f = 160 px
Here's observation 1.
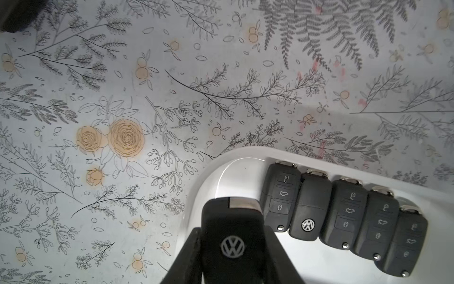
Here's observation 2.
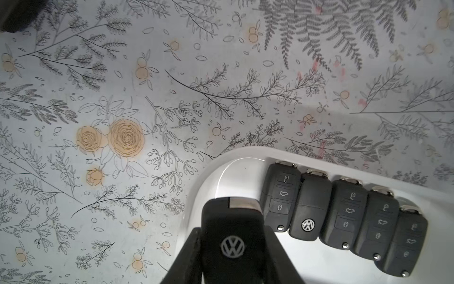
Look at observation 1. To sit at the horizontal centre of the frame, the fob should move left.
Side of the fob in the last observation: right.
